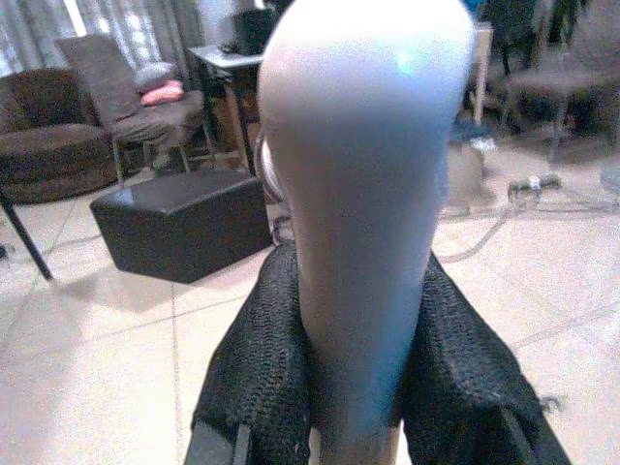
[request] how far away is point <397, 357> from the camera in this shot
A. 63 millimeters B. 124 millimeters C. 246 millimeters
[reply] A
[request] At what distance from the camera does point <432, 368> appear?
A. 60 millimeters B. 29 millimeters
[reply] A
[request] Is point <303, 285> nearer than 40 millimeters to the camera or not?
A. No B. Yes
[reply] A
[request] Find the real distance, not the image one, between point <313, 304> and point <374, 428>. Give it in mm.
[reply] 29 millimeters
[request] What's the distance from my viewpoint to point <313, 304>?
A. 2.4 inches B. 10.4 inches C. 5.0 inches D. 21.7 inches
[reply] A
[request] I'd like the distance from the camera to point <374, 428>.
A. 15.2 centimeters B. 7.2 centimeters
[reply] B
